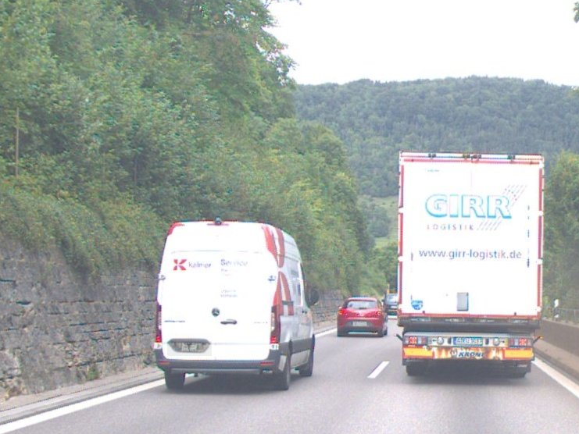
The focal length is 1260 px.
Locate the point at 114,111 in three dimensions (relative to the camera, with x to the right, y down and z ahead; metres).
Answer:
(-3.78, -2.18, 28.68)

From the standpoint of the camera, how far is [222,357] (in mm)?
18716

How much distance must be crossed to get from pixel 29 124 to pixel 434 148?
6817mm

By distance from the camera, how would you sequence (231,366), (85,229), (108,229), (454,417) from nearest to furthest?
(454,417)
(231,366)
(85,229)
(108,229)

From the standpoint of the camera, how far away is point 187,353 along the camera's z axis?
1883 centimetres

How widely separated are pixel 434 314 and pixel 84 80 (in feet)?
29.1

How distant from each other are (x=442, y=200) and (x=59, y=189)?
6756mm

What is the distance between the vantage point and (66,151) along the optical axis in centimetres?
2389

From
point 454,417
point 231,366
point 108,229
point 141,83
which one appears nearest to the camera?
point 454,417

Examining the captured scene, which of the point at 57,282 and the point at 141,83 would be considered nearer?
the point at 57,282

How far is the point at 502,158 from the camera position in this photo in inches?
838

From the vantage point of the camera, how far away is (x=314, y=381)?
73.9 ft

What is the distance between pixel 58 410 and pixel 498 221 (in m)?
8.26

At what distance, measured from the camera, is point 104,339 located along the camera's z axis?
75.2ft

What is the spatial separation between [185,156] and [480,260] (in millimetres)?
13726

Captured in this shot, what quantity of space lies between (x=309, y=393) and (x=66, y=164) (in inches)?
266

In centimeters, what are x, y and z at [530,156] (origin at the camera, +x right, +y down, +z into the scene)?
(411, -101, 2136)

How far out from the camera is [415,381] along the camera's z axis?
23.0 metres

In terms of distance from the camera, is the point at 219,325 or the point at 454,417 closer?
the point at 454,417

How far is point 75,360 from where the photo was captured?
20.9 m

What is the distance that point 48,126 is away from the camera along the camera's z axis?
76.2ft

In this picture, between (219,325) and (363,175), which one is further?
(363,175)

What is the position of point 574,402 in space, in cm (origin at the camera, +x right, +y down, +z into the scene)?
(424, 264, 1843)
